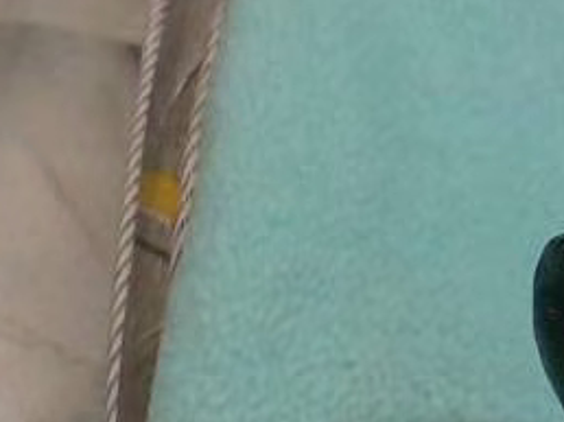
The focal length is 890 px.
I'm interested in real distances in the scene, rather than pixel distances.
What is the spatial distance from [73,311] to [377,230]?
1.757ft

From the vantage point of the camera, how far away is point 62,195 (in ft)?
2.39

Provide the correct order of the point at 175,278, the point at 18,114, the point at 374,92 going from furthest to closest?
1. the point at 18,114
2. the point at 374,92
3. the point at 175,278

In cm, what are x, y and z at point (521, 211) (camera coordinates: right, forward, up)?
(4.5, 17.4, 0.0)

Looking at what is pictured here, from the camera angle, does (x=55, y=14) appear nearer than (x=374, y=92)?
No

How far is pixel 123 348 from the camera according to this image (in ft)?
0.58

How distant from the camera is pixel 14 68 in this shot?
0.81 metres

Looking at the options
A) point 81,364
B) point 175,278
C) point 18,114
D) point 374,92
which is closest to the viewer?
point 175,278

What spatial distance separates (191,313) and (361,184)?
4.3 cm

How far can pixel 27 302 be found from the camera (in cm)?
67.2

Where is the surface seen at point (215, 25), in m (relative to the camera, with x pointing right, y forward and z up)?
(-0.016, 0.207, 0.043)

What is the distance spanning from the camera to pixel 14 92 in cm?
78.9

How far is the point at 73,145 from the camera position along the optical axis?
759mm

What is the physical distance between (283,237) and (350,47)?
5.4 centimetres

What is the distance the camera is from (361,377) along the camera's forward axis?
0.495 feet

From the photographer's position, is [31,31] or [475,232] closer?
[475,232]

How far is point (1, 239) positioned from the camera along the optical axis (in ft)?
2.31

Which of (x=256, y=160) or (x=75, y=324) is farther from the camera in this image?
(x=75, y=324)

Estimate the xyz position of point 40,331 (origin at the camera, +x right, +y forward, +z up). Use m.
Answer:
(-0.182, 0.659, -0.090)

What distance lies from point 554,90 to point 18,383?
20.71 inches

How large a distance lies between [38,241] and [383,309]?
0.59 m

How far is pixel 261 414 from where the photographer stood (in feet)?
0.48

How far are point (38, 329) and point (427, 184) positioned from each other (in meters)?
0.54
